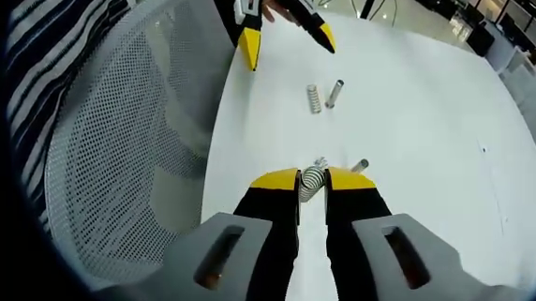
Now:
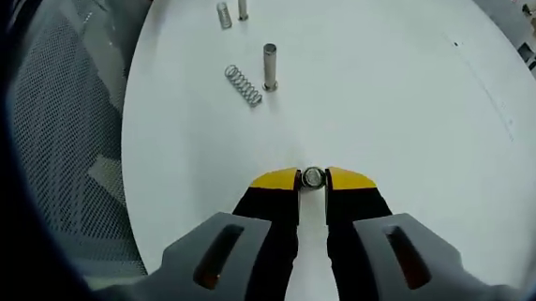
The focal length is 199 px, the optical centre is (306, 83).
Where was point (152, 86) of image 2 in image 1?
[242, 149]
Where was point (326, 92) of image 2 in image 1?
[382, 188]
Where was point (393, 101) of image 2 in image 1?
[423, 200]
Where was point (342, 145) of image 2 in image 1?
hidden
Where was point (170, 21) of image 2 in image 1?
[258, 81]
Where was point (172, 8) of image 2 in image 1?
[260, 66]
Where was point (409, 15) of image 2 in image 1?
[454, 119]
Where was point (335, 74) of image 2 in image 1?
[391, 174]
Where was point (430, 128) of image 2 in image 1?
[442, 222]
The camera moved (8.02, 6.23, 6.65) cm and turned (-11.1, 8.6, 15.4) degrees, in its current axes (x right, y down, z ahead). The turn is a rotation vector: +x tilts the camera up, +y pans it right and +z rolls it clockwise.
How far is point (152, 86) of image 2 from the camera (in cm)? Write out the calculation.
Match in image 1: (242, 149)
Lens distortion: too large to triangulate
Estimated depth ≈ 18.4 cm
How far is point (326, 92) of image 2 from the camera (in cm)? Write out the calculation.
Match in image 1: (382, 188)
Lens distortion: too large to triangulate
Estimated depth ≈ 21.7 cm
